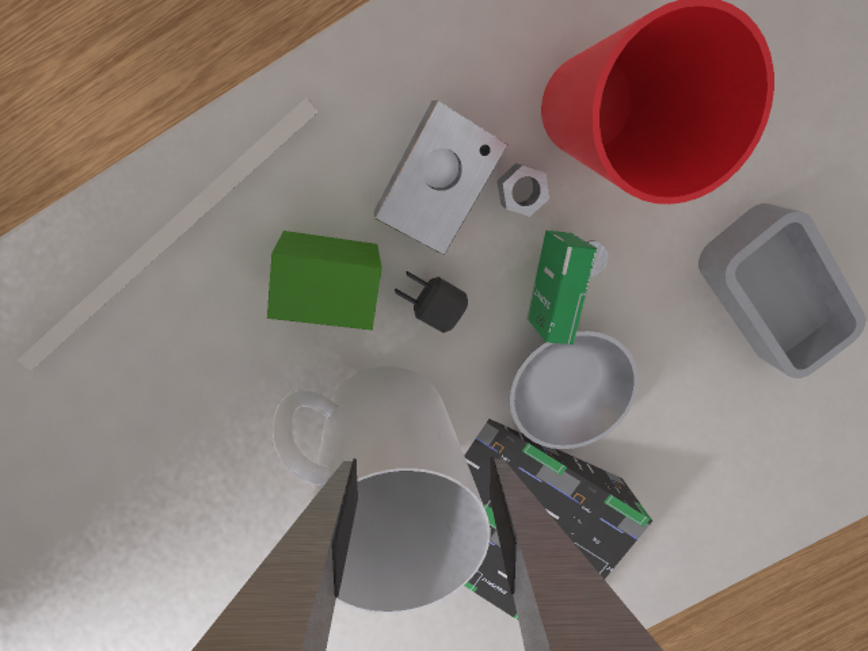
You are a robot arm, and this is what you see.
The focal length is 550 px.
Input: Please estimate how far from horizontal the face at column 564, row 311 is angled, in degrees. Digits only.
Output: 0
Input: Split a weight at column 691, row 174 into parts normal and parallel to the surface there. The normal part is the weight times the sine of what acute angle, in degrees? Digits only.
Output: 7
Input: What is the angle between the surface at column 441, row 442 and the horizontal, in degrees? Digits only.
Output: 87
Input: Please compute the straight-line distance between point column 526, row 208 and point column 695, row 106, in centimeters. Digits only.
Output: 9.7
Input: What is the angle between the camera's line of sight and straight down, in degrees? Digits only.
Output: 24
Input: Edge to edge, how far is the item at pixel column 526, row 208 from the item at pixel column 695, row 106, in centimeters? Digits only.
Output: 1.5
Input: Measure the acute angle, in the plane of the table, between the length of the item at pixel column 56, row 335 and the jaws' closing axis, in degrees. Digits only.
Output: 39
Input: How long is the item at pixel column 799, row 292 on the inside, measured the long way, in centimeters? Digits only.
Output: 10.2
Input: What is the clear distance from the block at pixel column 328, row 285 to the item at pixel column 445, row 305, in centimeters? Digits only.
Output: 1.3
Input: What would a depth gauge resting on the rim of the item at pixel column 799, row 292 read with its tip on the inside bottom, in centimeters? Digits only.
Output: 2.2
